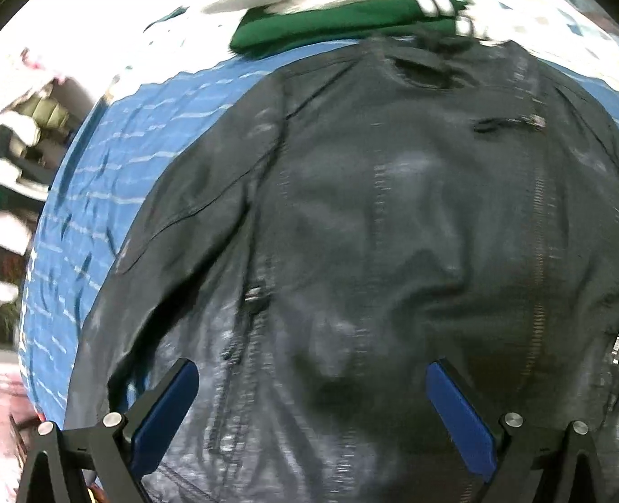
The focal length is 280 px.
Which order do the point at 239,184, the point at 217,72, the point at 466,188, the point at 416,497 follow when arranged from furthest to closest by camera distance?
the point at 217,72
the point at 239,184
the point at 466,188
the point at 416,497

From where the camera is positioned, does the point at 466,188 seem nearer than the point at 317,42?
Yes

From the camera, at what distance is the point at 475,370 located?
135 mm

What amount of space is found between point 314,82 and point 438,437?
321 mm

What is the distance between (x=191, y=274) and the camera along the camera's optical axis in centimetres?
22.3

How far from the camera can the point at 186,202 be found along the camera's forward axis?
252 millimetres

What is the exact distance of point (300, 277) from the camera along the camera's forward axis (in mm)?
195

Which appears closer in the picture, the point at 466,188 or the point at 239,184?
the point at 466,188

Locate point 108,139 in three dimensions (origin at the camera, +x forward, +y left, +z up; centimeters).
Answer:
(44.1, 41.9, 24.8)

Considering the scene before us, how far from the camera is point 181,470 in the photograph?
0.161m

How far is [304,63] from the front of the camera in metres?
0.267

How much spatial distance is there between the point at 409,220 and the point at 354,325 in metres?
0.078

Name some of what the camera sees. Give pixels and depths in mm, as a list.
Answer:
- jacket (399, 243): 176 mm

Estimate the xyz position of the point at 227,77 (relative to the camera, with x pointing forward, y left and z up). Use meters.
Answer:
(0.346, 0.121, 0.262)

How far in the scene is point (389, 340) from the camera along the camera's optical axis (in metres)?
0.161

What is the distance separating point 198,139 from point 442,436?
349mm

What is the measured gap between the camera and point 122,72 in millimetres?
563

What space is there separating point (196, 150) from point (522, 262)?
0.313 m
